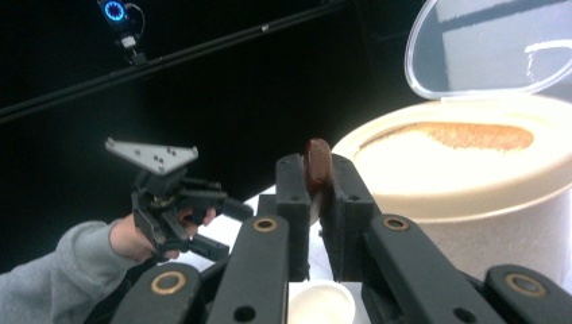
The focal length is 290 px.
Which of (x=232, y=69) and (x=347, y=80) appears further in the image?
(x=347, y=80)

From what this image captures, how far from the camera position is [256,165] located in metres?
1.38

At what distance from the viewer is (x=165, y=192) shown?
340mm

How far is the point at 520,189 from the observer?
17.4 cm

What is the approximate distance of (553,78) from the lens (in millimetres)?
230

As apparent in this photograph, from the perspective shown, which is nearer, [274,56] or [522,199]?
[522,199]

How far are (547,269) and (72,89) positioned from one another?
4.076 feet

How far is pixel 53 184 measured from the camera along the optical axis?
101.6 centimetres

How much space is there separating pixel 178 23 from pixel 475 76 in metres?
1.11

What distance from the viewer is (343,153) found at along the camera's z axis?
0.30 metres

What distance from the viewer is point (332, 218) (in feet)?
0.28

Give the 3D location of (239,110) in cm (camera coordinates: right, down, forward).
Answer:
(-20.2, -22.6, 129.0)

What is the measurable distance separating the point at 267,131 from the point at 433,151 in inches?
43.70

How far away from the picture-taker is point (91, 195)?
1083 mm

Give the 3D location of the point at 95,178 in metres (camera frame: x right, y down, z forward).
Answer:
(-0.704, 0.064, 1.078)

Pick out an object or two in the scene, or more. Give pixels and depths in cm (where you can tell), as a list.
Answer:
- spoon (317,165): 9.2 cm
- cup (321,304): 26.2 cm
- container (466,168)

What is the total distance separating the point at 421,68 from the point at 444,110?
0.203 ft

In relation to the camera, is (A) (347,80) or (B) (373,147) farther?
(A) (347,80)
